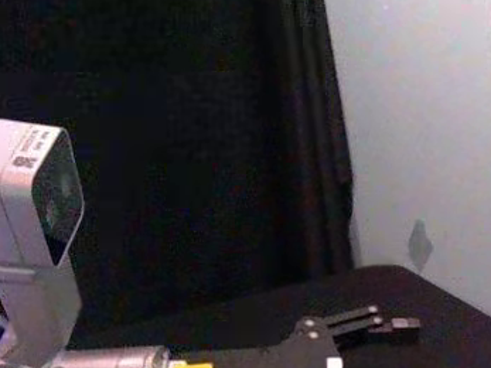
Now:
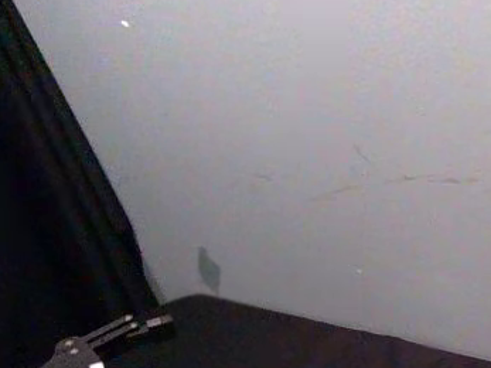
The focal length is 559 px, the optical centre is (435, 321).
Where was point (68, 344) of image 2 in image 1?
[308, 324]
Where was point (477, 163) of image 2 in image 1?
out of view
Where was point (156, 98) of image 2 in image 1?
[427, 55]
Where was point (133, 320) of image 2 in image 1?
[378, 313]
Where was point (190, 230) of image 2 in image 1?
[414, 199]
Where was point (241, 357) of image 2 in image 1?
[440, 355]
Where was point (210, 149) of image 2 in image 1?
[469, 122]
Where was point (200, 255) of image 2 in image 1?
[415, 228]
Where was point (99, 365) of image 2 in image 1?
[337, 362]
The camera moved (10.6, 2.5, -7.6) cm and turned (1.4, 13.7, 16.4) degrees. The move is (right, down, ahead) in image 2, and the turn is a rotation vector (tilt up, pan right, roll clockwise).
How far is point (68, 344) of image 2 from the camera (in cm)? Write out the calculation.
Match in image 1: (308, 324)
Lens distortion: small
Without the rotation = (308, 324) rotated by (-1.4, -13.7, -16.4) degrees = (167, 398)
Parallax in x = 167 - 68 = 99 px
Pixels from centre = 167 - 435 = -268 px
Depth = (focal length * move right - pixels from centre * move ahead) / parallax = (559 * 10.6 - (-268) * (-7.6)) / 99 = (5925.4 - 2036.8) / 99 = 3888.6 / 99 = 39.3 cm
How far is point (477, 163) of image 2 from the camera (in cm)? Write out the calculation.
Match in image 1: out of view, so can't triangulate
Estimated depth ≈ 44.5 cm
